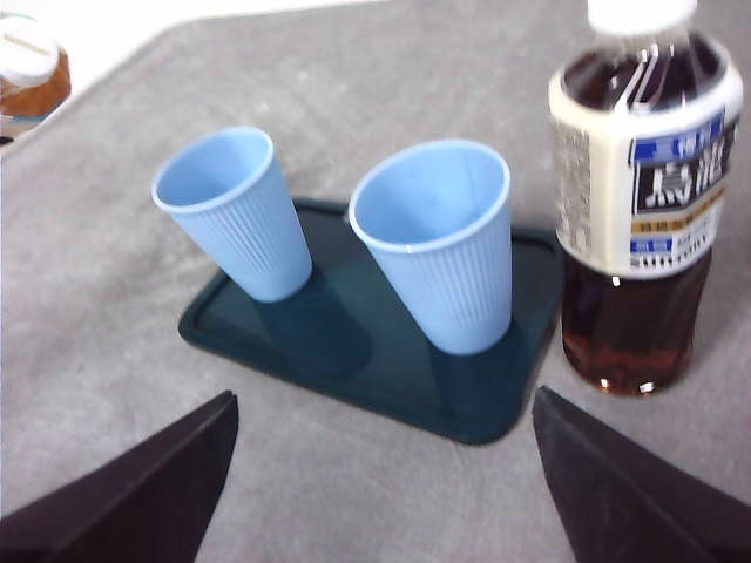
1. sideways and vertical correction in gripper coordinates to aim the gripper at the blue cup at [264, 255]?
Left 81mm and down 41mm
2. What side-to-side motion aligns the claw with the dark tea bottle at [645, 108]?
Right 81mm
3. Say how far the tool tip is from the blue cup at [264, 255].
~251mm
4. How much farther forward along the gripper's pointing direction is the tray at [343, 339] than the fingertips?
~211mm
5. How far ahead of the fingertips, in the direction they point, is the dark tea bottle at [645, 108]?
~70mm
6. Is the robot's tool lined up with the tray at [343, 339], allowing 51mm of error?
No
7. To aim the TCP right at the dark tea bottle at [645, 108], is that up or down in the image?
Up
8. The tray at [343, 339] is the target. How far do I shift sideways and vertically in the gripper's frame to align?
Left 28mm and down 93mm
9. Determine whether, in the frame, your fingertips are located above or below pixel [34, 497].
Above
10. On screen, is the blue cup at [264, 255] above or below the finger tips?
Above
